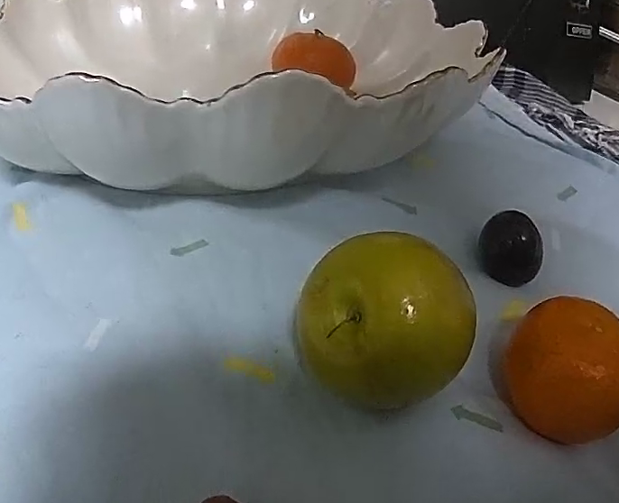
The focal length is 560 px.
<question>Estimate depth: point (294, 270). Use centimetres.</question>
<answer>~19.7 cm.</answer>
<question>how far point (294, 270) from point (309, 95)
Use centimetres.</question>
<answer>~6.3 cm.</answer>
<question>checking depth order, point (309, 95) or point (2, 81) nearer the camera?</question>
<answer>Point (309, 95).</answer>
